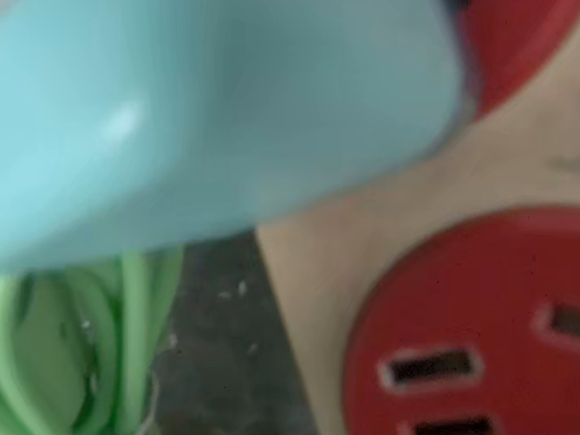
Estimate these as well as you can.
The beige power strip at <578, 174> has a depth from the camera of 2.3 inches.
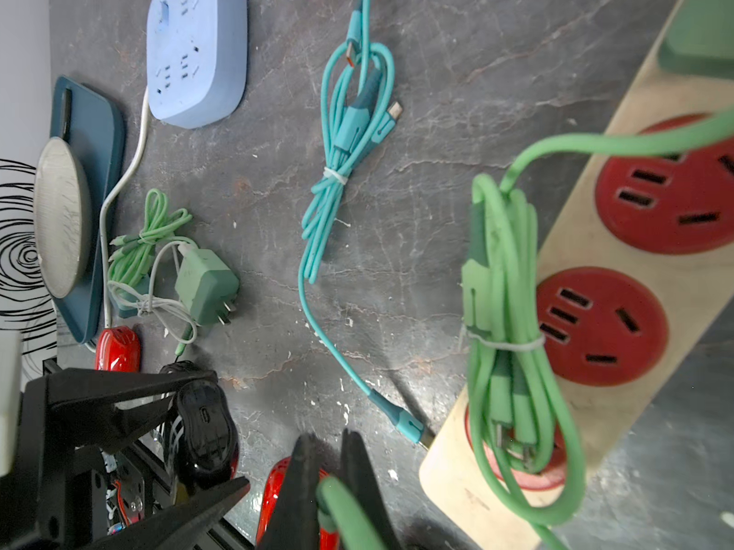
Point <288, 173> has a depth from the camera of 8.2 inches.
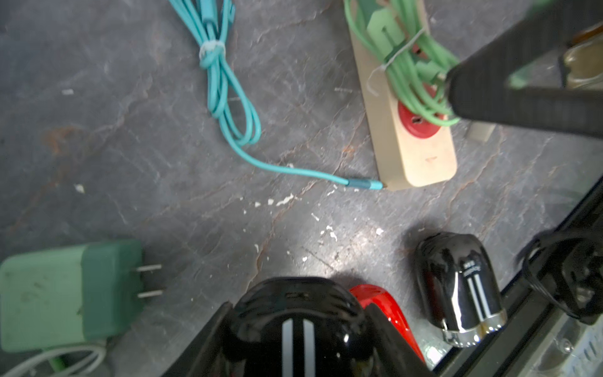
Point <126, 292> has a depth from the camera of 4.3 inches.
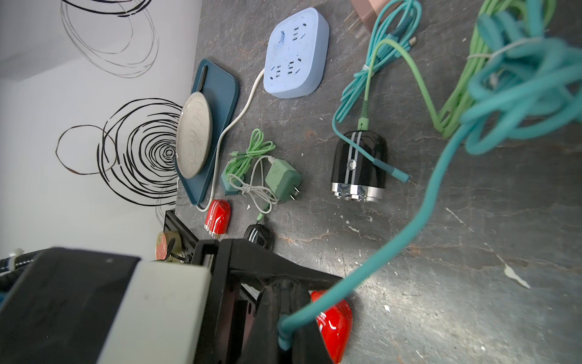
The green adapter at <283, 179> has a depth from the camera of 11.2 inches.
